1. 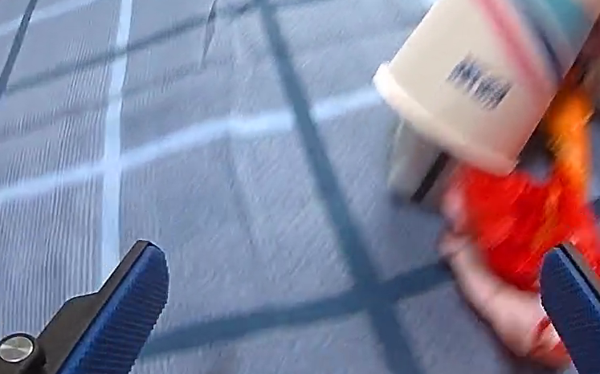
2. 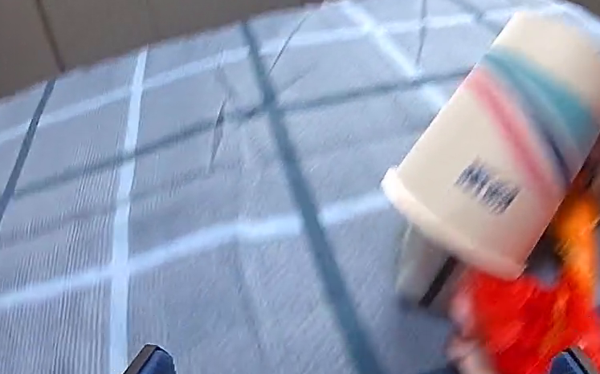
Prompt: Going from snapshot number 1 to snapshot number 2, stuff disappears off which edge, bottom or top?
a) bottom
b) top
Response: a

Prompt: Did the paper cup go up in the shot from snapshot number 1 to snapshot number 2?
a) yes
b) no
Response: b

